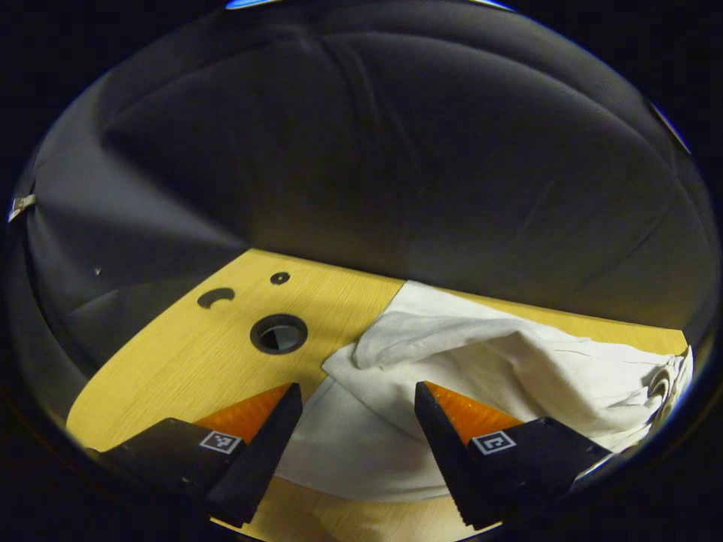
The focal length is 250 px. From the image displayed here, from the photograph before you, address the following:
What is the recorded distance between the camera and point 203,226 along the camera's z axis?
273 mm

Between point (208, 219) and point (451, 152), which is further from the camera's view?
point (208, 219)

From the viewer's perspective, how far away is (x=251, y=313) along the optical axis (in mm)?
230

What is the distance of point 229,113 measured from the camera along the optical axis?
0.461ft

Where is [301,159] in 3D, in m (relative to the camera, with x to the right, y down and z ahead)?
(-0.049, -0.104, 0.176)

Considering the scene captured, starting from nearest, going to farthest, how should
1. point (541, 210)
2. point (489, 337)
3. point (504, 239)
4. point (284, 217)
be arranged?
point (489, 337) < point (541, 210) < point (504, 239) < point (284, 217)

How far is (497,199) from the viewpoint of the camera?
0.16 metres

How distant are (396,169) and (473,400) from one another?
183 mm

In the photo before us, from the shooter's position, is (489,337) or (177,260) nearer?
(489,337)

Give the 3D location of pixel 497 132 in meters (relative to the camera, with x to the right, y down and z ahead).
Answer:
(0.091, -0.107, 0.117)

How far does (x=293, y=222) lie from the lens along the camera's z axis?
24.1 centimetres

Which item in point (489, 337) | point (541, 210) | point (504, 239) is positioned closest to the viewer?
point (489, 337)

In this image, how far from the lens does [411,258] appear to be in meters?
0.24

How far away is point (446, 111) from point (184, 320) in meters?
0.32

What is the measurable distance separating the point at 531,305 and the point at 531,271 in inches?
3.08

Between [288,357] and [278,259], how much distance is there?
0.529 ft

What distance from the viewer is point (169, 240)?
25.7cm

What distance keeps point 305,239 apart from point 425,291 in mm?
149

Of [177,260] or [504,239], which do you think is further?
[177,260]

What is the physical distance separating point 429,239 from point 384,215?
0.159 ft

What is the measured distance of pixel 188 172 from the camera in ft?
0.66

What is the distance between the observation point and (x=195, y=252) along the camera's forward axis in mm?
289

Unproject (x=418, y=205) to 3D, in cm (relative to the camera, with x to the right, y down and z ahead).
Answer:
(4.7, -6.2, 18.8)
